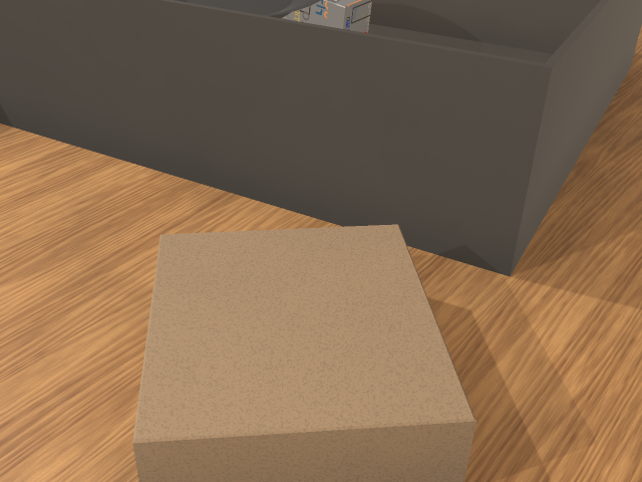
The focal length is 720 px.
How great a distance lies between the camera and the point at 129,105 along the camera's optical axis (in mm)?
489

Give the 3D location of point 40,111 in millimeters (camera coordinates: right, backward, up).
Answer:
(-211, -538, 97)

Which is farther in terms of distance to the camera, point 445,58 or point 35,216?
point 35,216

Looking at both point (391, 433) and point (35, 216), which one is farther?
point (35, 216)

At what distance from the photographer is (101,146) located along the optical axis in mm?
522

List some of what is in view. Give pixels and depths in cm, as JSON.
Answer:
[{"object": "box", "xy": [297, 363], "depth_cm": 28.3}]

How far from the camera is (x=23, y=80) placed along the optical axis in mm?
530

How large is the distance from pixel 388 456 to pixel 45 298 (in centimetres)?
21.1

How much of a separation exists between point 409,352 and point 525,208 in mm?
137

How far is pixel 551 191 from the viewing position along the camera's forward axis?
458 mm

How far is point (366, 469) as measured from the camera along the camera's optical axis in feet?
0.88

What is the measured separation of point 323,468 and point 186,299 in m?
0.10

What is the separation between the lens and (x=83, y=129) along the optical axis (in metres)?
0.52

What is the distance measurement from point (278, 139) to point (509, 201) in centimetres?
14.3

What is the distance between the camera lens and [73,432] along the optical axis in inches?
11.92

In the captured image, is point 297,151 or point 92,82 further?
point 92,82

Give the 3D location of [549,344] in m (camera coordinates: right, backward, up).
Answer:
(0.112, -0.359, -0.051)

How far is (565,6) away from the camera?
2.303ft
